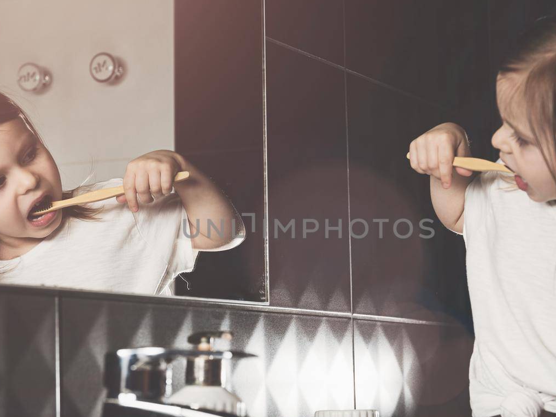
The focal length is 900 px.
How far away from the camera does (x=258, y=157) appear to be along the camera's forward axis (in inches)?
41.7

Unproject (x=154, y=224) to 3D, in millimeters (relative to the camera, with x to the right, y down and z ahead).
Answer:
(-123, 17, 909)

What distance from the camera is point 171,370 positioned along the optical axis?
2.61 ft

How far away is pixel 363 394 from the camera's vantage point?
1.25 m

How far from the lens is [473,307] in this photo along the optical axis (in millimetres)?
1240

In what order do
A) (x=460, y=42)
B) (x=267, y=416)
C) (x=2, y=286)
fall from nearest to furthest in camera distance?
(x=2, y=286) < (x=267, y=416) < (x=460, y=42)

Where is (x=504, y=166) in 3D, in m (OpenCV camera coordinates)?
(0.28, -0.05, 1.10)

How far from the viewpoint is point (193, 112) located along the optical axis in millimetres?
945

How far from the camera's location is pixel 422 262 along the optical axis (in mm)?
1431

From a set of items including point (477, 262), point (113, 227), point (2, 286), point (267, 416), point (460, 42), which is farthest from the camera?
point (460, 42)

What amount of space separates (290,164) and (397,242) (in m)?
0.32

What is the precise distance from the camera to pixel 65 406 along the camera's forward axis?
0.76 metres

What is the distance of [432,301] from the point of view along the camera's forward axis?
1.46 metres

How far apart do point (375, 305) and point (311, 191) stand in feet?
0.77

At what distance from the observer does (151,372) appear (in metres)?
0.70

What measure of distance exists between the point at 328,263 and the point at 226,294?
25 cm

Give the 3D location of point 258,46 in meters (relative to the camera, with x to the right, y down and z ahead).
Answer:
(-0.02, -0.19, 1.08)

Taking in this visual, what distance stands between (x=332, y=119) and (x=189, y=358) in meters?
0.57

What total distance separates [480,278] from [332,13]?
0.42 metres

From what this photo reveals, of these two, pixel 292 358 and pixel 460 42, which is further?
pixel 460 42

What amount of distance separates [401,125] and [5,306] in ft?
2.66

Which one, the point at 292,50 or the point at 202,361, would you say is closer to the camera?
the point at 202,361

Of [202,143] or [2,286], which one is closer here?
[2,286]
